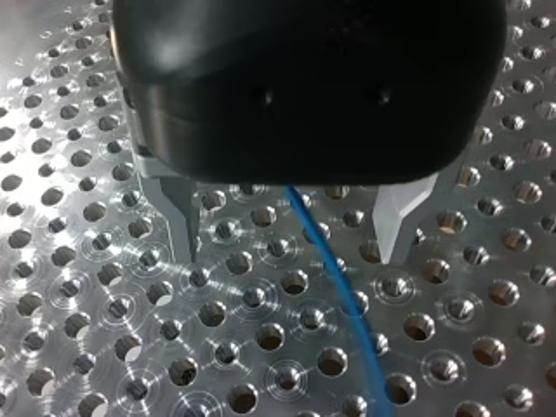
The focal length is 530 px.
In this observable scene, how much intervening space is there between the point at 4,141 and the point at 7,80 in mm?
38

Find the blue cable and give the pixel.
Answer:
[341, 277]

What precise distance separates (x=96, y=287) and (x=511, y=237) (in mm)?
140

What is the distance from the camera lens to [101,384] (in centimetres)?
15.8

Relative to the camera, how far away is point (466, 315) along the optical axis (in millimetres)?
164

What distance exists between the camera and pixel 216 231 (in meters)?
0.186

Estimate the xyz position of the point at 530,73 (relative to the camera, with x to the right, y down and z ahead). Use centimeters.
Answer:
(9.9, -5.3, 21.6)

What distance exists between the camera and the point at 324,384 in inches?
6.05

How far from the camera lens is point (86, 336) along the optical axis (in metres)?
0.167

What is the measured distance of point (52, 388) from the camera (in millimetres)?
158

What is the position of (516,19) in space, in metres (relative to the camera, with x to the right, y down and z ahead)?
(0.102, -0.080, 0.234)

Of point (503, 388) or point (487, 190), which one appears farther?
point (487, 190)

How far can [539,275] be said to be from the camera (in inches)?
6.69

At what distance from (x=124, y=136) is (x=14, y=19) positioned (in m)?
0.109

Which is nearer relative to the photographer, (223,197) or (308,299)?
(308,299)

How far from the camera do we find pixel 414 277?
6.70 inches
